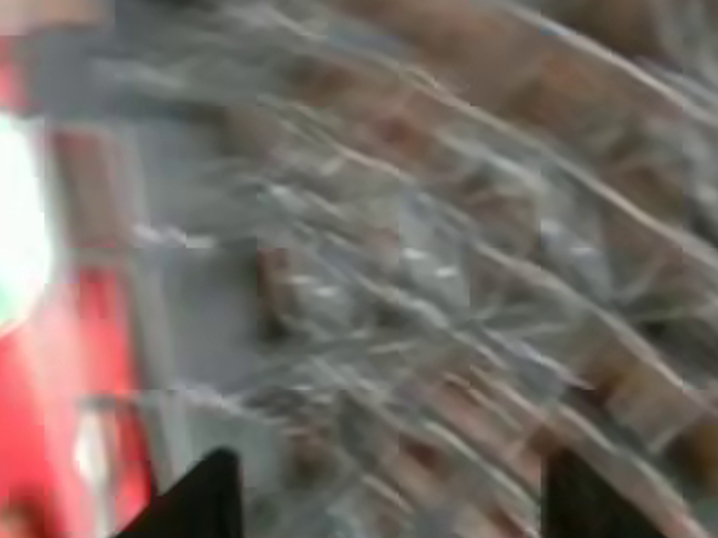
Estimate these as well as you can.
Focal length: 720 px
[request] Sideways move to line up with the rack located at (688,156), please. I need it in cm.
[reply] Right by 9.7 centimetres
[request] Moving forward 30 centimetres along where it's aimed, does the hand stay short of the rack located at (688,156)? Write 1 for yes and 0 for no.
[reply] 0
